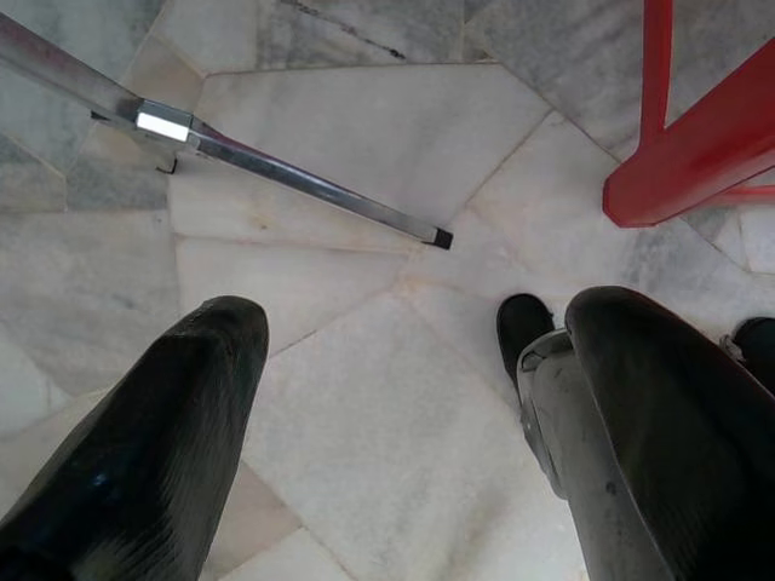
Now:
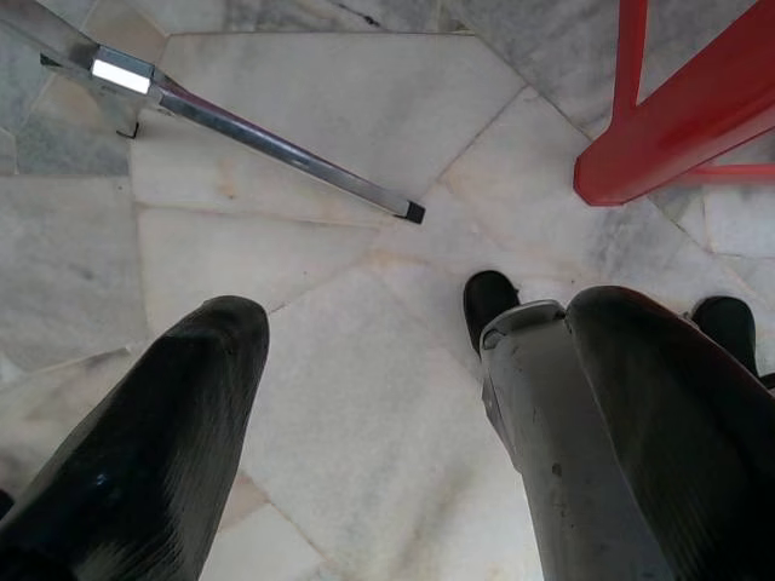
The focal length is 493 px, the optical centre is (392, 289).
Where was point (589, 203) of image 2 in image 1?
[619, 225]
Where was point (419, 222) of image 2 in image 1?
[447, 247]
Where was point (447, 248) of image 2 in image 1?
[476, 273]
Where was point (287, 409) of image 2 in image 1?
[320, 434]
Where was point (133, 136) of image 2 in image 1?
[172, 171]
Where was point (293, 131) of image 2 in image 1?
[323, 162]
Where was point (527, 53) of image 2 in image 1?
[551, 79]
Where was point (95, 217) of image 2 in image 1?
[136, 249]
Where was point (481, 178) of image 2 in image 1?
[508, 203]
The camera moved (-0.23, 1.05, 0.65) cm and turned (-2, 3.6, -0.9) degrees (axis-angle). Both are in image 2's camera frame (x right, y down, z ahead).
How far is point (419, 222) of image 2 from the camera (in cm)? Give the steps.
Same point in image 1: (447, 247)
Lens distortion: small
Without the rotation = (447, 247) rotated by (2, -3.6, 0.9) degrees = (417, 230)
Shift in y = 230 − 222 = 8 px, too small to triangulate
Depth by eye ≈ 63.0 cm
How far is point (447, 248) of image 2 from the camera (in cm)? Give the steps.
Same point in image 1: (476, 273)
Lens distortion: small
Without the rotation = (476, 273) rotated by (2, -3.6, 0.9) degrees = (445, 257)
Shift in y = 257 − 248 = 9 px, too small to triangulate
Depth by eye ≈ 63.3 cm
